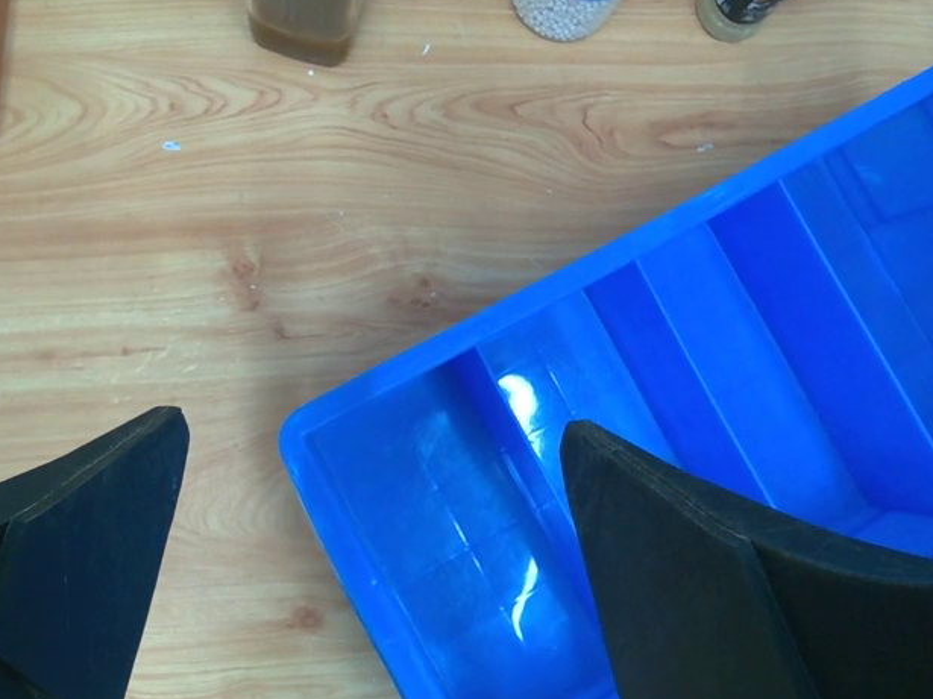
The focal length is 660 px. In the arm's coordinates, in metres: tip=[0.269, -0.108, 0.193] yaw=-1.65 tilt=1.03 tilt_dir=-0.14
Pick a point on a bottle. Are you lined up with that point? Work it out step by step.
Bottle: pixel (302, 9)
Where the gripper would land if lowered straight down: (339, 442)
Gap right in the picture: about -0.025 m
Gap up in the picture: about 0.199 m
Picture right, in the arm's axes = (cos(yaw), sin(yaw)) = (cos(-1.65), sin(-1.65)) = (-0.079, -0.997)
Picture up, in the arm's axes = (-sin(yaw), cos(yaw)) = (0.997, -0.079)
Move = gap right * picture right + gap up * picture up = -0.025 * (-0.079, -0.997) + 0.199 * (0.997, -0.079) = (0.200, 0.009) m
Target = tip + move = (0.269, -0.108) + (0.200, 0.009) = (0.469, -0.099) m
Length of the move = sqrt(0.200^2 + 0.009^2) = 0.200 m
Lined up (within 0.02 m)? 0.200 >= 0.02, so no
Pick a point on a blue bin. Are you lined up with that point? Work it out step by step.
Blue bin: pixel (753, 335)
Where the gripper would land if lowered straight down: (339, 442)
Gap right in the picture: about 0.222 m
Gap up in the picture: about 0.061 m
Picture right, in the arm's axes = (cos(yaw), sin(yaw)) = (cos(-1.65), sin(-1.65)) = (-0.079, -0.997)
Picture up, in the arm's axes = (-sin(yaw), cos(yaw)) = (0.997, -0.079)
Move = gap right * picture right + gap up * picture up = 0.222 * (-0.079, -0.997) + 0.061 * (0.997, -0.079) = (0.043, -0.226) m
Target = tip + move = (0.269, -0.108) + (0.043, -0.226) = (0.312, -0.334) m
Length of the move = sqrt(0.043^2 + (-0.226)^2) = 0.230 m
Lined up (within 0.02 m)? 0.230 >= 0.02, so no
